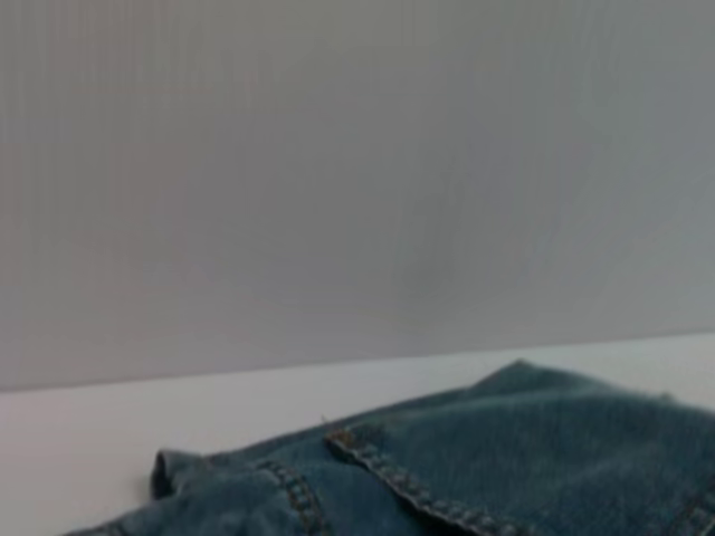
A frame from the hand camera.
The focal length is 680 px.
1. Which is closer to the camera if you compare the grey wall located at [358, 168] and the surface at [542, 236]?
the grey wall located at [358, 168]
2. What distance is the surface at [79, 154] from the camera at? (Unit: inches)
11.7 in
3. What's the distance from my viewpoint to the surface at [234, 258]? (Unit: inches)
13.5 in
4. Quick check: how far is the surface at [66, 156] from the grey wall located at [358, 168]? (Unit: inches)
5.4 in
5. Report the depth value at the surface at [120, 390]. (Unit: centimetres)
34.0 cm
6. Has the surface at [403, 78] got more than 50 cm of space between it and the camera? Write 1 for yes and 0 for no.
0
